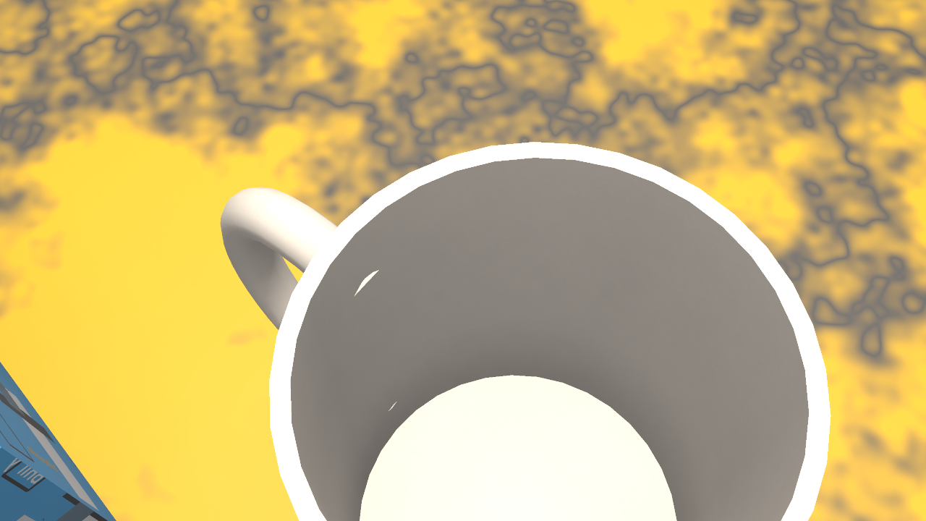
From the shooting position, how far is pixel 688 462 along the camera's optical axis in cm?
21.4

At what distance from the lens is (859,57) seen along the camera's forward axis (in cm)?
29.6

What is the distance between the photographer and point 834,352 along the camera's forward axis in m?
0.254

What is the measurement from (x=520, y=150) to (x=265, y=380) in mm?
119

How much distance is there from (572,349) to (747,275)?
0.250 ft

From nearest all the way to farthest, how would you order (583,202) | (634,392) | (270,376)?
(270,376) → (583,202) → (634,392)

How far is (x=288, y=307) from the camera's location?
0.148m

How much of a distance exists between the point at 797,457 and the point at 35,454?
5.72 inches

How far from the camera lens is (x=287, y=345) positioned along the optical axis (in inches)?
5.71

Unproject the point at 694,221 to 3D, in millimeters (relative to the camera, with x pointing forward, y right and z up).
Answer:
(158, 37, 6)

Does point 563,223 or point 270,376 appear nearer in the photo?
point 270,376

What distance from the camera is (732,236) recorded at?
0.153 meters

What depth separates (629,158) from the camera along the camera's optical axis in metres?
0.159

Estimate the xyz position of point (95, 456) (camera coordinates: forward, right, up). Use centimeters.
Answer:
(24.3, -8.9, -4.8)

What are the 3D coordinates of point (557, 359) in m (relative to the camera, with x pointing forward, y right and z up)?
(0.234, 0.022, -0.023)

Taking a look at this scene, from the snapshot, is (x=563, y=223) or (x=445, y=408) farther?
(x=445, y=408)

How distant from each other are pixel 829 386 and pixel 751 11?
0.121m

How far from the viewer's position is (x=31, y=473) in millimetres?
185

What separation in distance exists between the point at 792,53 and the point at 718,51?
0.072ft

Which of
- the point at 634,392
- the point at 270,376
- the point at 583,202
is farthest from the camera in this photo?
the point at 634,392

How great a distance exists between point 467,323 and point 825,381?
0.088 meters

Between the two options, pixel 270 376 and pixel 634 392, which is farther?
pixel 634 392

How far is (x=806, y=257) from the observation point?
0.266 metres
